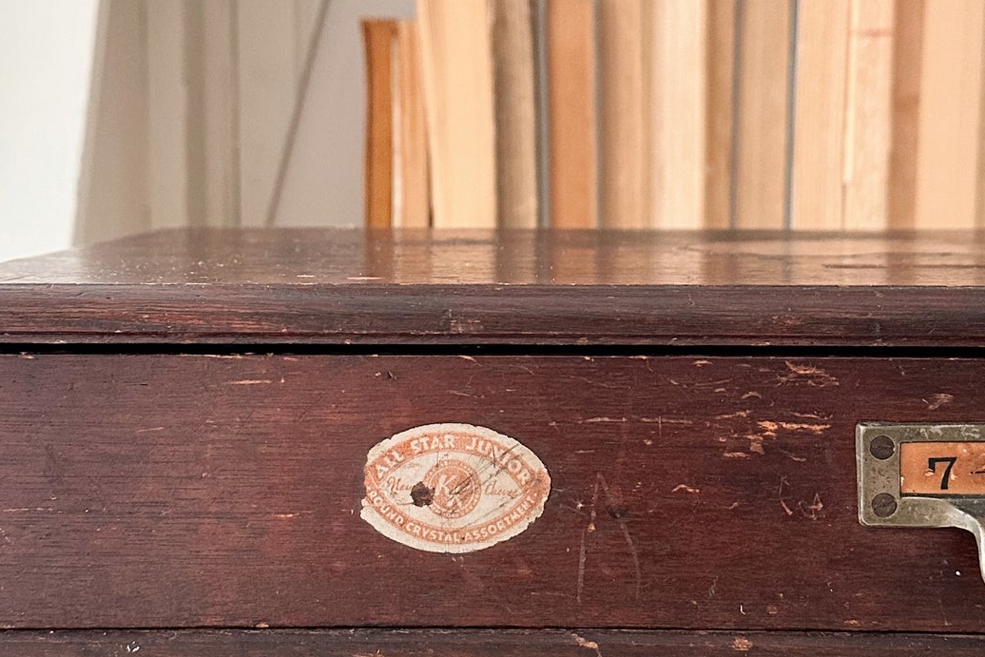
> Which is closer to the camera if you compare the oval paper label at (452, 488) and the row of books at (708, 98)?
It looks like the oval paper label is nearer.
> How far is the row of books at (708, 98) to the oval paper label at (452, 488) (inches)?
Best guess: 15.8 in.
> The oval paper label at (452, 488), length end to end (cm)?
Roughly 4.8 cm at its longest.
